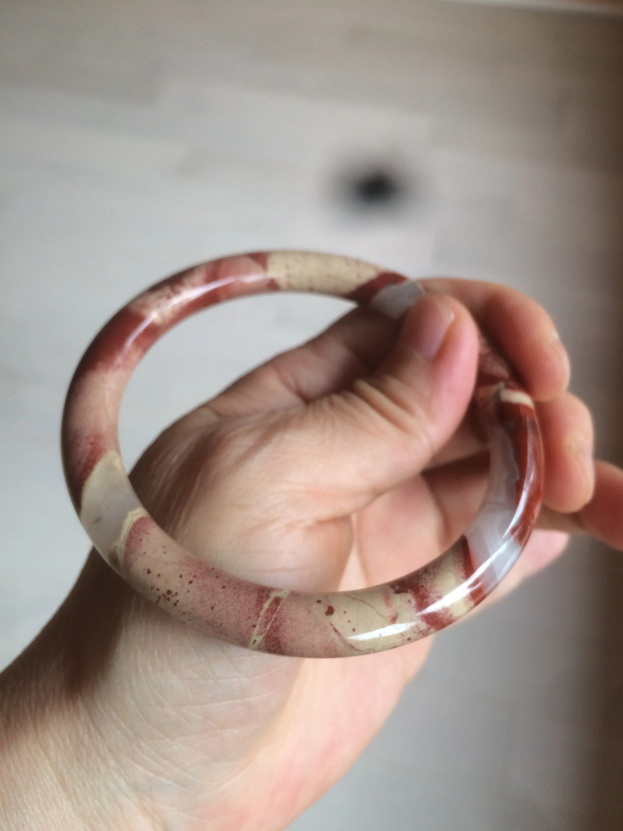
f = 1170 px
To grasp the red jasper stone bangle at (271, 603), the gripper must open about seventy-two millimetres.
